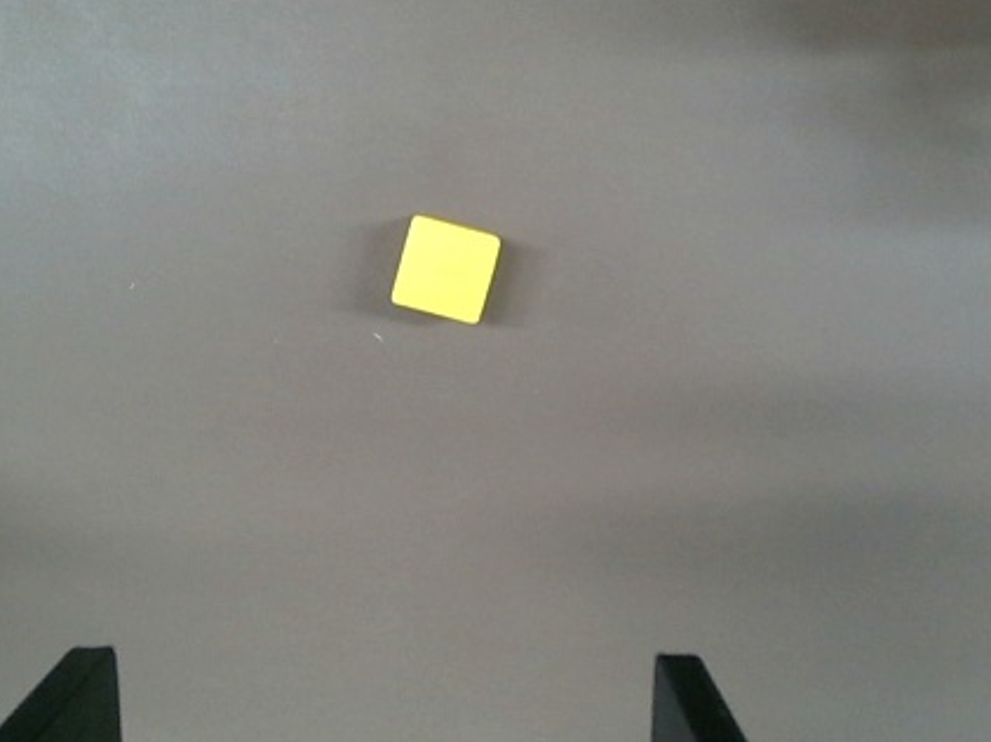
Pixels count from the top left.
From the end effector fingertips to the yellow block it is 0.348m.
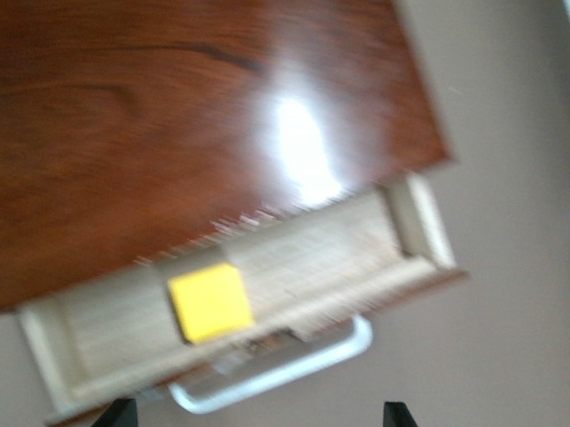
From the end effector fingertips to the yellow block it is 0.212m.
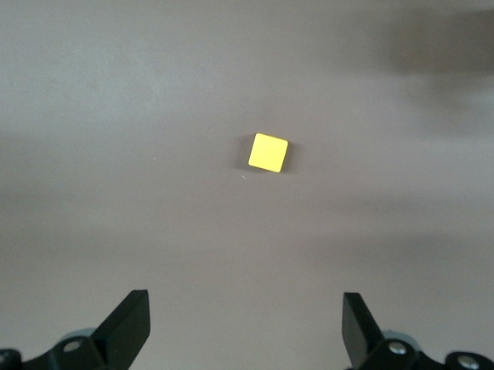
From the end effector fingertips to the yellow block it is 0.348m.
